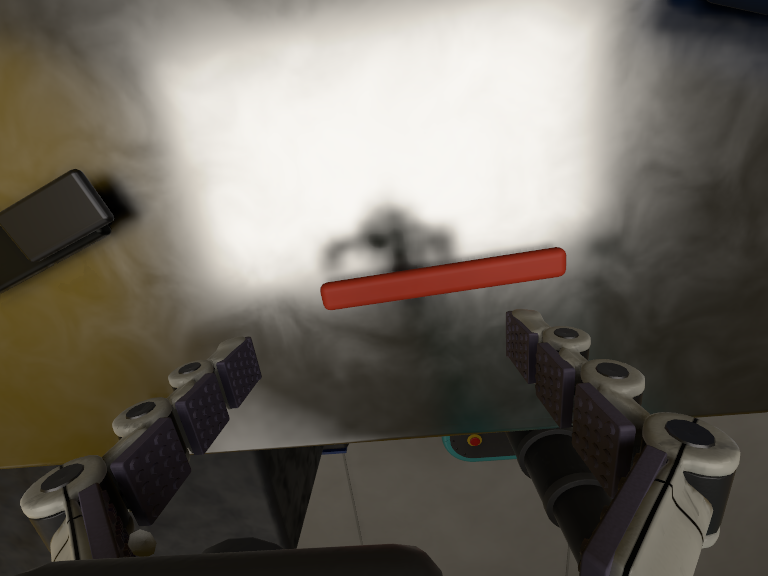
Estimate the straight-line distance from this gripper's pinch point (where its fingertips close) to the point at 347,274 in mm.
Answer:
104

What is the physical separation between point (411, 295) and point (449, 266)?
3.4cm

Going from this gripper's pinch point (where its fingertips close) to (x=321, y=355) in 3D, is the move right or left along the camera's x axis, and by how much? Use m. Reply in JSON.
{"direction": "left", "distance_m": 0.050}

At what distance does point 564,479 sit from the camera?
2.054 ft

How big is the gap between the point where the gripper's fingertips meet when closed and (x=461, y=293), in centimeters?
11.7

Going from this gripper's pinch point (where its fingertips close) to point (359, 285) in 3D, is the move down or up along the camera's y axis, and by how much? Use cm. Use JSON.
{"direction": "up", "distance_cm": 2.8}

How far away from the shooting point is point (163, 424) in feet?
0.307

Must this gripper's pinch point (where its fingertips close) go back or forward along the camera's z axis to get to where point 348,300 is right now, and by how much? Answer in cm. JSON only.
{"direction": "forward", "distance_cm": 8.7}

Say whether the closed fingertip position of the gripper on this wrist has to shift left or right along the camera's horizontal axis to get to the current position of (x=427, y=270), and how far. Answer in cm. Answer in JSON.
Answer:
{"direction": "right", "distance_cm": 3.4}

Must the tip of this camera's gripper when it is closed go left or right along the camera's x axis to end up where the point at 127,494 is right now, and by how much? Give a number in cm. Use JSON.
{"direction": "left", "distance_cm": 6.4}

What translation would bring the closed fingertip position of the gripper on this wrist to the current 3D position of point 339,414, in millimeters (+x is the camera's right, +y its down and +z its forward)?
(-37, 87, 135)

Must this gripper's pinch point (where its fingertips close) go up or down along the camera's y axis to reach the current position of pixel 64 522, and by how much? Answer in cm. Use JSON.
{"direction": "down", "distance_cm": 2.6}

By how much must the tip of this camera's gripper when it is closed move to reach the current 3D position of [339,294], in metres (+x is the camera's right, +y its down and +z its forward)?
(-0.030, -0.022, 0.085)

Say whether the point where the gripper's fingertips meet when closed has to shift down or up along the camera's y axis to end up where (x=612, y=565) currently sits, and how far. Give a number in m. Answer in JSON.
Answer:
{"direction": "down", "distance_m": 0.016}

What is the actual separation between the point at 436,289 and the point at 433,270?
0.046 feet

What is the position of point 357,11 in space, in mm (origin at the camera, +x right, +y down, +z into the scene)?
(-16, -166, 190)

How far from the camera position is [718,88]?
19.7cm

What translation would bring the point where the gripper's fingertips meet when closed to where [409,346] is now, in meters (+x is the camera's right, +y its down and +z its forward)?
(0.024, 0.021, 0.112)

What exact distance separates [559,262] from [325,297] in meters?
0.169

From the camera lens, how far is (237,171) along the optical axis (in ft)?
0.722
